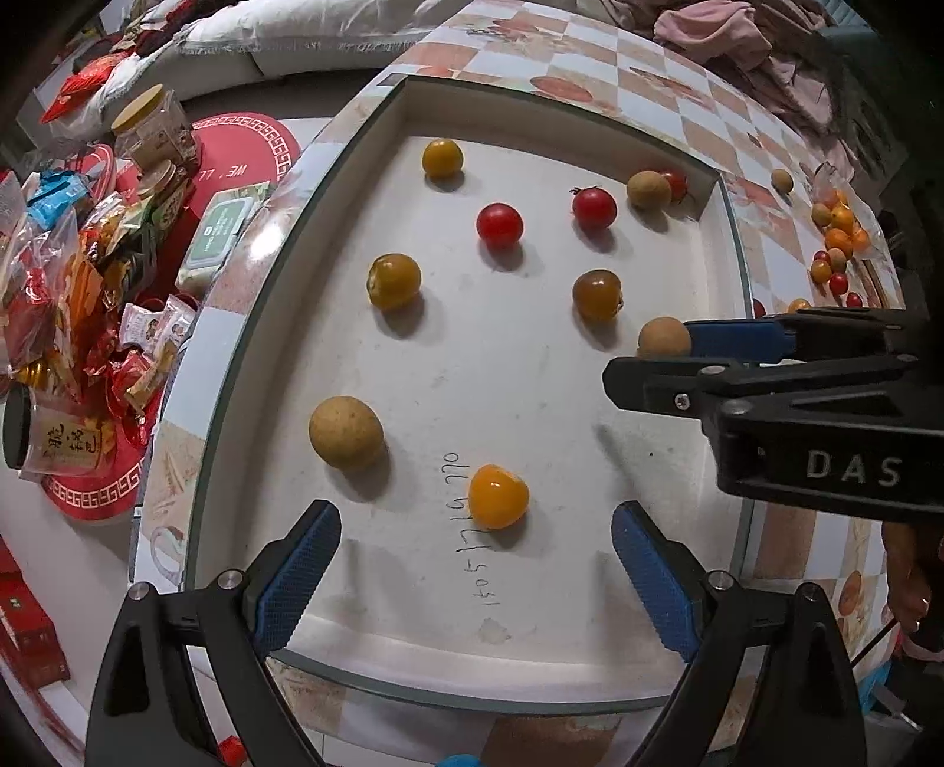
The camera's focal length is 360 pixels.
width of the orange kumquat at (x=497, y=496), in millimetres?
Just about 22 mm.
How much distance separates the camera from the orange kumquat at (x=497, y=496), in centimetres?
It's 11.9 cm away.
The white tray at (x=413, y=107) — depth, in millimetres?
The white tray at (x=413, y=107) sits about 172 mm away.
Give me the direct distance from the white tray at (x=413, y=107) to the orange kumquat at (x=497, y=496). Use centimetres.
Just about 23.0 cm.
